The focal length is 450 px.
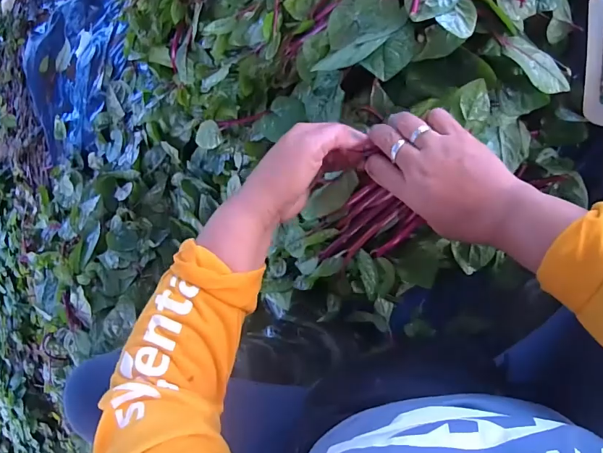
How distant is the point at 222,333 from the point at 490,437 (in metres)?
0.235

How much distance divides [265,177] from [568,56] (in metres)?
0.583

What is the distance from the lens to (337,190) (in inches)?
17.98

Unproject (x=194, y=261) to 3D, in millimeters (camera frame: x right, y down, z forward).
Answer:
(-91, 30, 371)

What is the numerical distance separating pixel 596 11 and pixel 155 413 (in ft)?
2.385

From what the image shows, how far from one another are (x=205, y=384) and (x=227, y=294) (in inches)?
3.25

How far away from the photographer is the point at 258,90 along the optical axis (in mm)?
630

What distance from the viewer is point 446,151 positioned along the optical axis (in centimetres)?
35.6

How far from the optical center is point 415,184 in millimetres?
368

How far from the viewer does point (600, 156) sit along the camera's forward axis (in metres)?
0.565

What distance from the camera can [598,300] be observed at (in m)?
0.277

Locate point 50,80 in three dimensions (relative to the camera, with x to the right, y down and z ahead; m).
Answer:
(-0.815, -0.457, 1.206)

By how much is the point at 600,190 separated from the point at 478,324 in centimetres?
29.0

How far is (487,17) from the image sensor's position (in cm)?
44.6

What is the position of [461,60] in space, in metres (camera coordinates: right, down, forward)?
(0.180, -0.189, 0.458)

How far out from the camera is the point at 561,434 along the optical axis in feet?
0.751

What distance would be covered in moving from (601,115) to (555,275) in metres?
0.381

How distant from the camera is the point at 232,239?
375 millimetres
